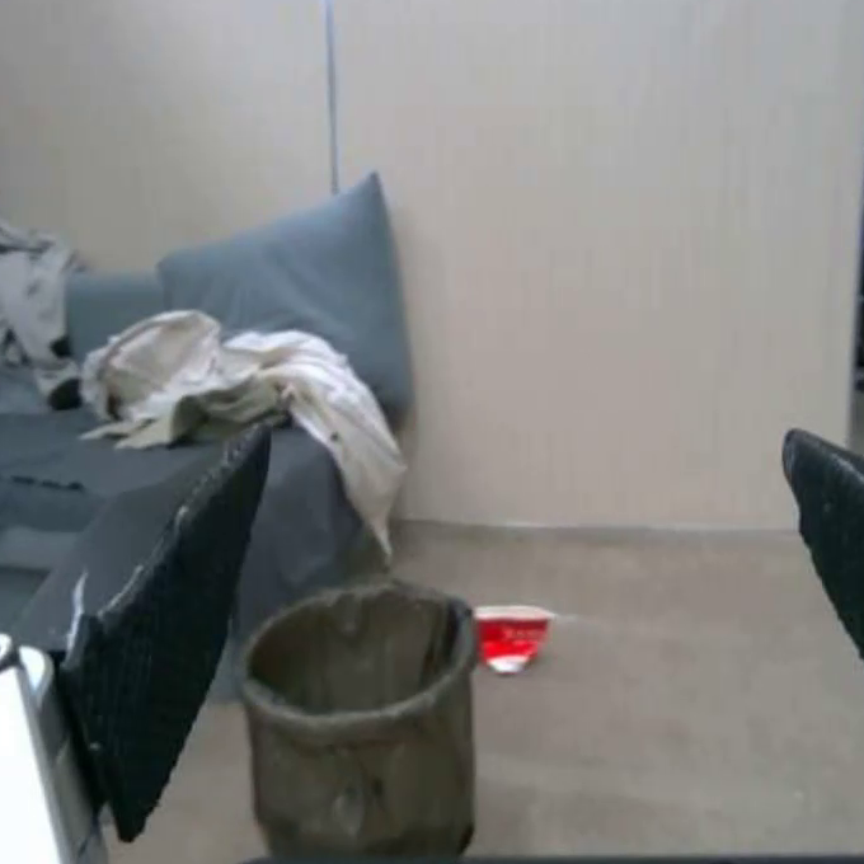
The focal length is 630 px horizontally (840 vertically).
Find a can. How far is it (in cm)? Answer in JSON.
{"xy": [361, 722], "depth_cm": 53.1}
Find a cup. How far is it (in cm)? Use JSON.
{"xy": [512, 637], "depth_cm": 109.9}
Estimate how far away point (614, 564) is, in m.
1.45
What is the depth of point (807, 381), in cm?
149.5
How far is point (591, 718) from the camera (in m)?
0.98
